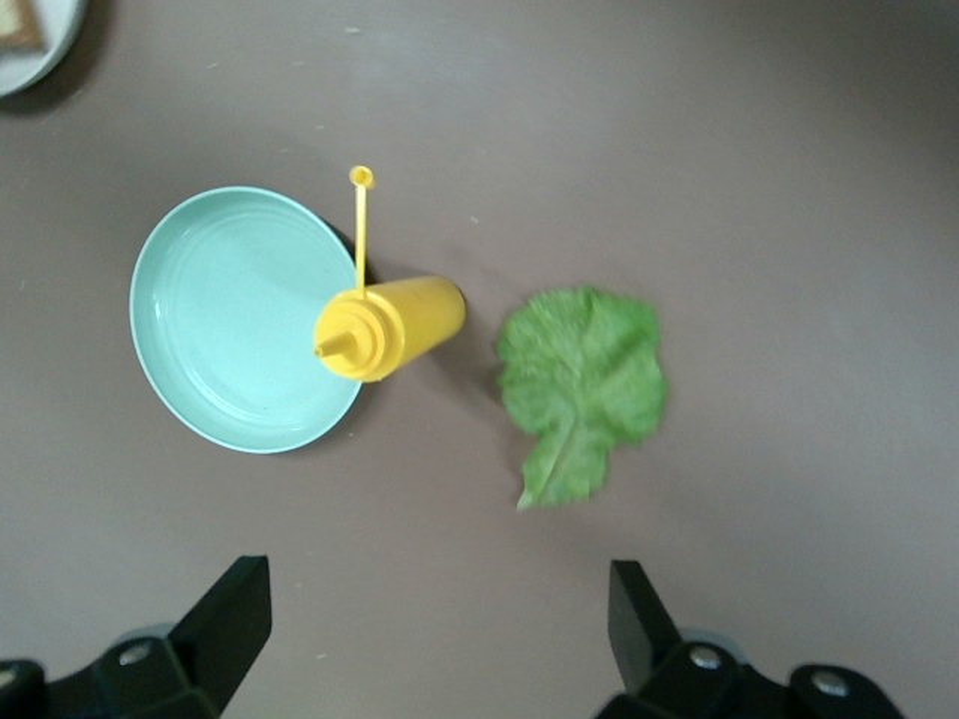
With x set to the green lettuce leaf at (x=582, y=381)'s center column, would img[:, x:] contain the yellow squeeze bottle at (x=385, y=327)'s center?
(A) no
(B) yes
A
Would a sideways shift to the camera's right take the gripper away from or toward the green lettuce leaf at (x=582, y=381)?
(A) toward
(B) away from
A
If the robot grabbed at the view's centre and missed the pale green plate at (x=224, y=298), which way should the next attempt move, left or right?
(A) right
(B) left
B
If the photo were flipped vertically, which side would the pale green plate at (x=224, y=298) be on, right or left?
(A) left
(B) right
A
